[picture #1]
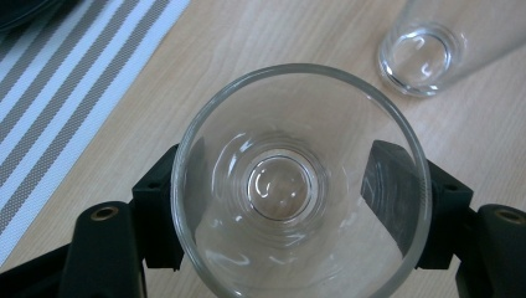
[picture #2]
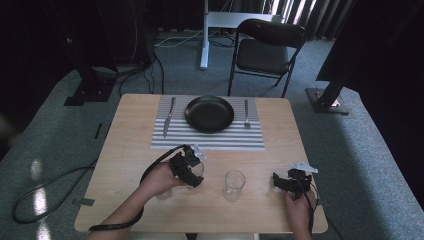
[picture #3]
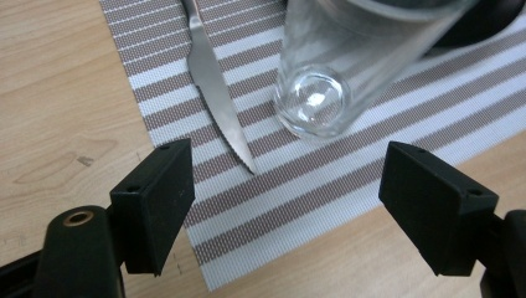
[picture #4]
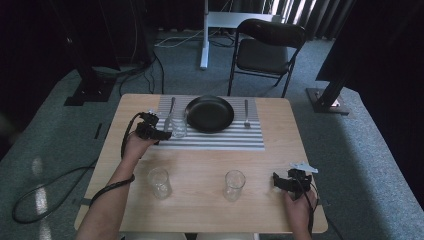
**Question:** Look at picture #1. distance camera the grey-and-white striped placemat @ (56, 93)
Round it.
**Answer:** About 21 cm

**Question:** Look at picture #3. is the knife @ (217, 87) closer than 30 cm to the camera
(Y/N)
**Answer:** Y

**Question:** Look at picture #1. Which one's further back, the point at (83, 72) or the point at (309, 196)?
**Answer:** The point at (83, 72)

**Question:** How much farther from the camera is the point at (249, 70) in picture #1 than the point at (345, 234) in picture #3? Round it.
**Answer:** 4 cm

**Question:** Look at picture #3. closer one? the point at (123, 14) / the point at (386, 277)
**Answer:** The point at (386, 277)

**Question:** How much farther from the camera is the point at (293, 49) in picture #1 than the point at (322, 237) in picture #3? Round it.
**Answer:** 4 cm

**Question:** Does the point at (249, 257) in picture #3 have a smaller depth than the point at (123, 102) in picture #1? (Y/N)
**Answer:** Y

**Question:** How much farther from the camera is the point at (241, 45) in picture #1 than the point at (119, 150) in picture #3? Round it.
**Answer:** 3 cm

